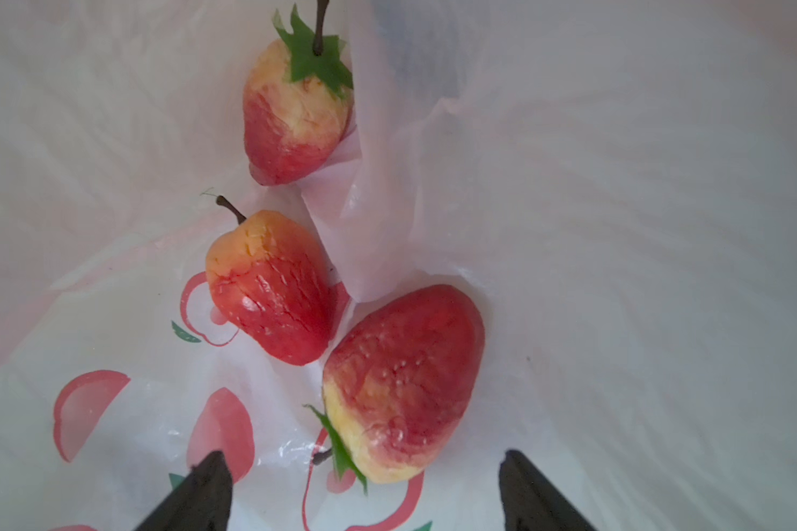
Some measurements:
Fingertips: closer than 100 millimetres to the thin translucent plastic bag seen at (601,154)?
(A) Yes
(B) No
(B)
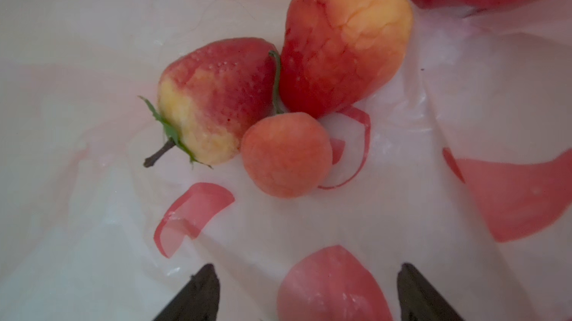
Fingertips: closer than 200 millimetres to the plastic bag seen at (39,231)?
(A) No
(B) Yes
(A)
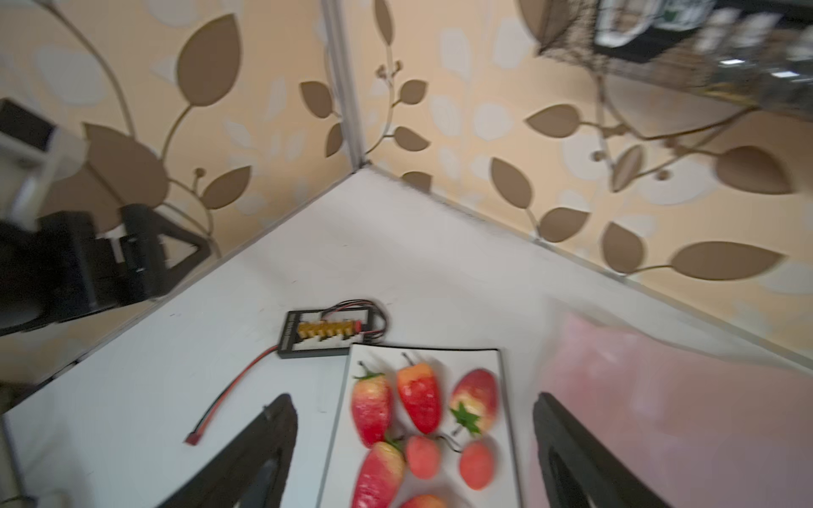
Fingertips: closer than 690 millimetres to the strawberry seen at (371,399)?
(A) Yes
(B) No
(A)
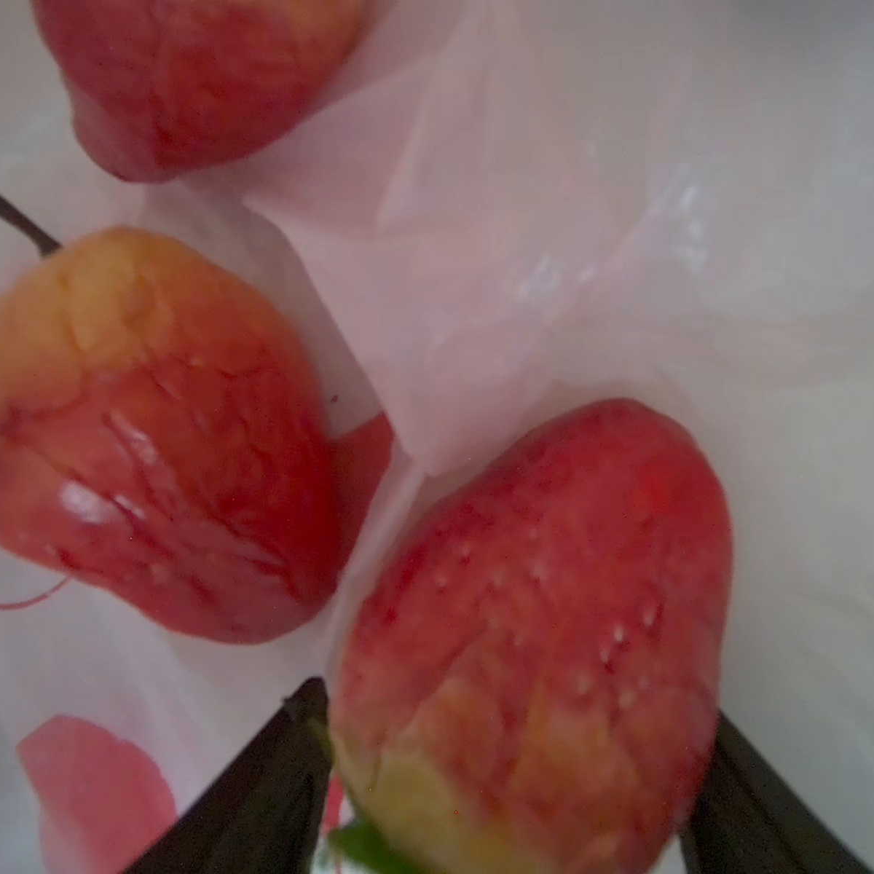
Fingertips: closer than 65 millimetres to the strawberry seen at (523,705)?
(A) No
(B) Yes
(B)
